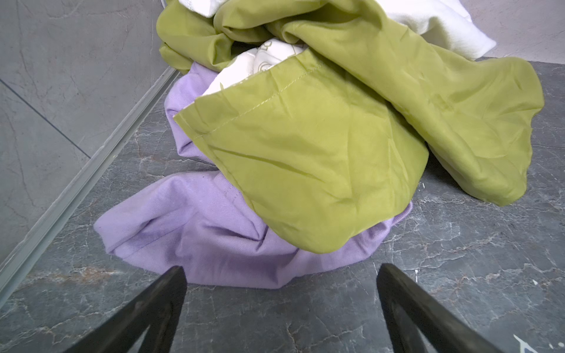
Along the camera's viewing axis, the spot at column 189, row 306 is 138mm out.
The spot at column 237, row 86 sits 101mm from the camera.
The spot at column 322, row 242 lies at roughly 103mm from the camera.
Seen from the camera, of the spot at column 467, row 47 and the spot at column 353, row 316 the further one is the spot at column 467, row 47.
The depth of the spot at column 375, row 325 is 133mm.
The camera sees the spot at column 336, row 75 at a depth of 129mm.
